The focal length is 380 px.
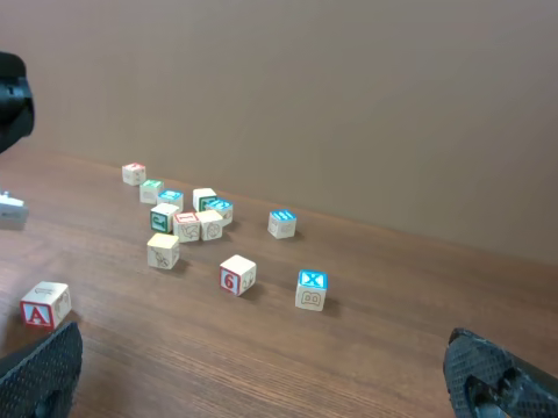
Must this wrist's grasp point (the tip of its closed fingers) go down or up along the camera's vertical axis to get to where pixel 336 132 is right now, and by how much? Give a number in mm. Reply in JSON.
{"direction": "up", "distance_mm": 154}

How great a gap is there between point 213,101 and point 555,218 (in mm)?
547

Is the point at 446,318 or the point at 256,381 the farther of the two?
the point at 446,318

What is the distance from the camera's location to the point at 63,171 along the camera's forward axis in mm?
685

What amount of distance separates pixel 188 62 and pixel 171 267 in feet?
1.182

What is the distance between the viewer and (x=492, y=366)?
7.8 centimetres

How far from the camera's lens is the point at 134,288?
405mm

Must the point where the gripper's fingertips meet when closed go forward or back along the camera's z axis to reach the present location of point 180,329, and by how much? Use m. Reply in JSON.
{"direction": "forward", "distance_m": 0.263}

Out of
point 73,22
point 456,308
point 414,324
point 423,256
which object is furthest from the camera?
point 73,22

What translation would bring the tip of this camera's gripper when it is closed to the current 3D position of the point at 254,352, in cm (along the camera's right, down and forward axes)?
(-1.9, 9.6, 24.8)

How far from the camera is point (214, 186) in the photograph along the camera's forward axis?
27.22 inches

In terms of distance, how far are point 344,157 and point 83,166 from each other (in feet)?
1.630

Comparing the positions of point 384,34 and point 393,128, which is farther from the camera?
point 393,128

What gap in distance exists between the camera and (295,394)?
0.309 m

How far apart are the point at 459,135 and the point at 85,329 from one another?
0.528 metres

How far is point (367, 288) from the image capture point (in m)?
0.459

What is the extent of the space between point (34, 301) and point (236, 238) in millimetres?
264

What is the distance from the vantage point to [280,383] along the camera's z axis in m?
0.316

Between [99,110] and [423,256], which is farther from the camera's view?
[99,110]

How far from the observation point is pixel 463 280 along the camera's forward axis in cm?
50.3

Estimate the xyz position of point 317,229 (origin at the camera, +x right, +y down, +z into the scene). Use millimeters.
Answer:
(60, 32, 589)

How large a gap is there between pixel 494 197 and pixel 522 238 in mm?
77

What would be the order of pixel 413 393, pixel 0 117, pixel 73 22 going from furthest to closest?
1. pixel 73 22
2. pixel 413 393
3. pixel 0 117

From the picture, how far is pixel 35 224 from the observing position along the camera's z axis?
1.642 feet

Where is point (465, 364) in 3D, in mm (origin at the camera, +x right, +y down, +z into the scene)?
(43, 36, 88)

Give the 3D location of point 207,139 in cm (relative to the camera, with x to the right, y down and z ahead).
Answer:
(-12.7, -12.2, 66.1)

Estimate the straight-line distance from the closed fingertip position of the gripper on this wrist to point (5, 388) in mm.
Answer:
54
